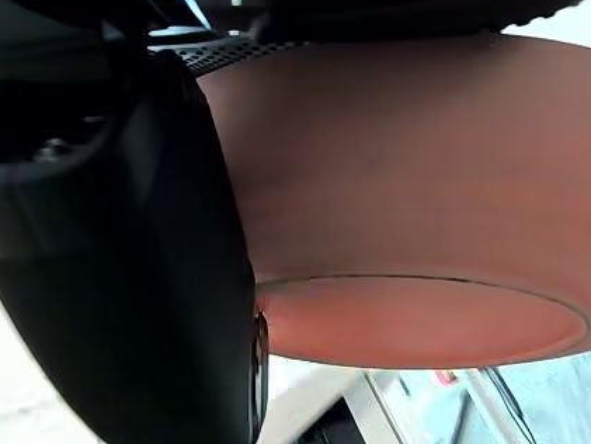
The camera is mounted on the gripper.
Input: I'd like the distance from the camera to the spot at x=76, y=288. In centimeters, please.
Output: Depth: 5.1 centimeters.
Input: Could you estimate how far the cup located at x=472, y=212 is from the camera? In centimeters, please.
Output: Estimated at 7.5 centimeters.
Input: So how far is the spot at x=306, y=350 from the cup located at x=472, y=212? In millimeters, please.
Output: 130 millimeters
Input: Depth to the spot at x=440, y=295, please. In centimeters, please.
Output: The spot at x=440, y=295 sits about 15.5 centimeters away.
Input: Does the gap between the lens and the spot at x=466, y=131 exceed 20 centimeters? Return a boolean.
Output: False
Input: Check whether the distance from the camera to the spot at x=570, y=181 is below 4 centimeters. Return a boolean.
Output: False
